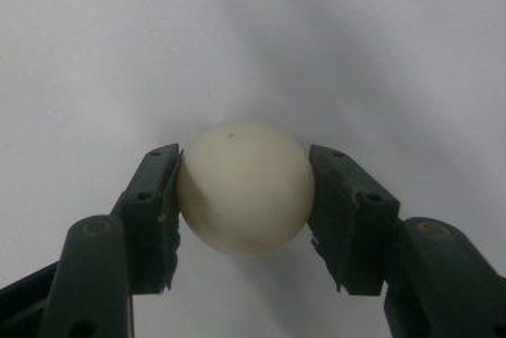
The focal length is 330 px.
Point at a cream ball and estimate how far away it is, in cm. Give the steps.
Location: (246, 185)
Opposite edges: (179, 188), (312, 188)
Size in pixels = 312 - 179 = 133 px
Physical size ~ 3.2 cm
Distance from the camera = focal length * physical size / size in pixels = 330 * 3.2 / 133 = 7.9 cm
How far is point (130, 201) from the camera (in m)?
0.067
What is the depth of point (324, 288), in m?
0.137
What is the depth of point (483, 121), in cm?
13.3
